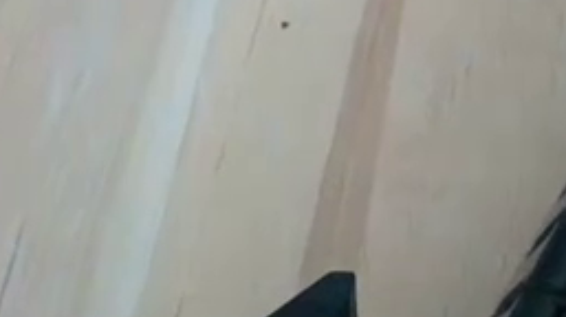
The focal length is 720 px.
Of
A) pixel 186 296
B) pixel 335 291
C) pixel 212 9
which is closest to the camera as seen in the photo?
pixel 335 291

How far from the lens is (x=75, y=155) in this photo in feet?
0.544

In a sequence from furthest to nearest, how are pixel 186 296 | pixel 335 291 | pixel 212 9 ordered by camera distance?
pixel 212 9, pixel 186 296, pixel 335 291

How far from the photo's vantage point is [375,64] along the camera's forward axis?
16.7 centimetres

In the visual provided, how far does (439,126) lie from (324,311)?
0.082m

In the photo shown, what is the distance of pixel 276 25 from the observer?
174 mm

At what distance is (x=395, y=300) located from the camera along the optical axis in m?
0.147

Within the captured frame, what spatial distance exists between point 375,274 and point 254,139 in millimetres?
41

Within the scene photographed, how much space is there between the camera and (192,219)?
0.518ft

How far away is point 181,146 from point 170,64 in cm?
2.1

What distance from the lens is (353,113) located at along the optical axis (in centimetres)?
16.3

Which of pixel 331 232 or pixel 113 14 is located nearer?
pixel 331 232

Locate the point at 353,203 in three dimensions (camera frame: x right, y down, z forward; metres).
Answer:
(0.016, 0.010, 0.156)

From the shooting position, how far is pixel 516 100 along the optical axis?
161mm

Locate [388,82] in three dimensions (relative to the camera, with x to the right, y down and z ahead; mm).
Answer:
(25, -18, 165)

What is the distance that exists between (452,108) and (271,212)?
1.87 inches

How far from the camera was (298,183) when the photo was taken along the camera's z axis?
0.159 meters

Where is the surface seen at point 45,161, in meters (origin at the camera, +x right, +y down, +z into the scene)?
(-0.051, 0.001, 0.166)

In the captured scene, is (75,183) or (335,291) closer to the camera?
(335,291)

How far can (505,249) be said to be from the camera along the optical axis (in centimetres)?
14.9

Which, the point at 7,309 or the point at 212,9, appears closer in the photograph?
the point at 7,309

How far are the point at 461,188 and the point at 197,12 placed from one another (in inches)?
2.97

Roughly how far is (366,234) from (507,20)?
0.064 m
